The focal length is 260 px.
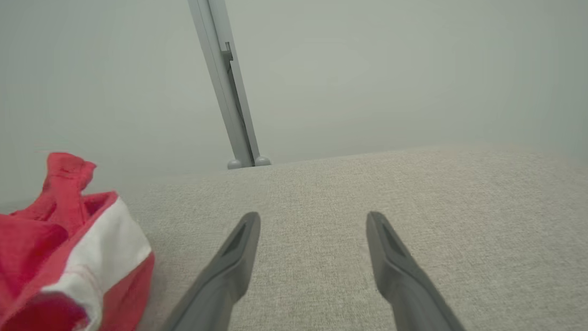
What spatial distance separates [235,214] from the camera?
9.94 inches

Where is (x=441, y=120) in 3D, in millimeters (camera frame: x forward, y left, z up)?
(641, -358, 110)

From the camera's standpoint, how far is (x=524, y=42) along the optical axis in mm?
555

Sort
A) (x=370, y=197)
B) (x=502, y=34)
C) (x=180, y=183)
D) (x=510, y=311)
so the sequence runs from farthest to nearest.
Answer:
(x=502, y=34), (x=180, y=183), (x=370, y=197), (x=510, y=311)

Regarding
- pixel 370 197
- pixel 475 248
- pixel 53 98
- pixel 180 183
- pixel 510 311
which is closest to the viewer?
pixel 510 311

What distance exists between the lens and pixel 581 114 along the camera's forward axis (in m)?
0.616

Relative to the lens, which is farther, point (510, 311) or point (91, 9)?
point (91, 9)

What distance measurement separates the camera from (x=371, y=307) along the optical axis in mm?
145

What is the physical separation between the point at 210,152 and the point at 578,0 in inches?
34.35

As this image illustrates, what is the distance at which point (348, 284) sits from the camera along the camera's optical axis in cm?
16.2

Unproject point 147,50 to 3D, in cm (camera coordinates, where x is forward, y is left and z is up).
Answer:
(59.3, 30.7, 24.0)

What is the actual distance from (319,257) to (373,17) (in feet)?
1.749

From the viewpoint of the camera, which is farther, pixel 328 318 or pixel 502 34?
pixel 502 34

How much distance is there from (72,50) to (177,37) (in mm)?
229

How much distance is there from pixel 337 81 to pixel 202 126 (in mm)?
337

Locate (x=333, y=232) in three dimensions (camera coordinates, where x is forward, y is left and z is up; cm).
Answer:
(20.8, -3.2, -5.4)

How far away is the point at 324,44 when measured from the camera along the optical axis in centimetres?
57.7

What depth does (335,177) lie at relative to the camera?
301mm

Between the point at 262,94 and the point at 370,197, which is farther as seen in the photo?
the point at 262,94

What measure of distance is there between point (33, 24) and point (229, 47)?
0.401 metres

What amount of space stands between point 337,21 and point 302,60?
102mm

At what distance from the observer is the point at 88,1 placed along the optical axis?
21.80 inches

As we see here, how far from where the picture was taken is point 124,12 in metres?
0.563
